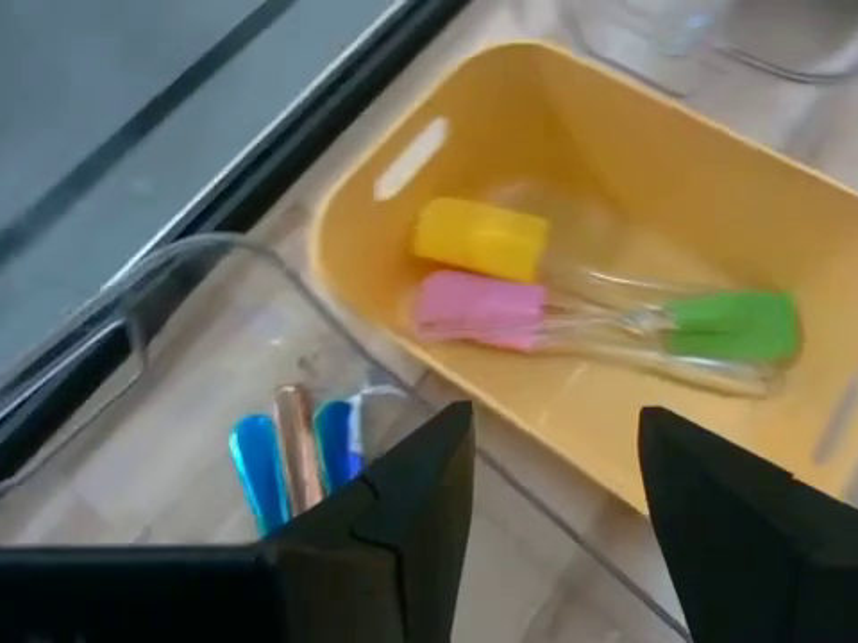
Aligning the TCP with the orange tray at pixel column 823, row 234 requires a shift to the right.
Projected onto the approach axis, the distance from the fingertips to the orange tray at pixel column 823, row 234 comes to 137 mm.
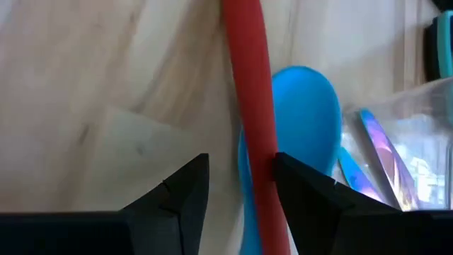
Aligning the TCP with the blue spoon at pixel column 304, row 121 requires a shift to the right.
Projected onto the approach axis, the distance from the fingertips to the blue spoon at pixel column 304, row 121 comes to 33 mm.
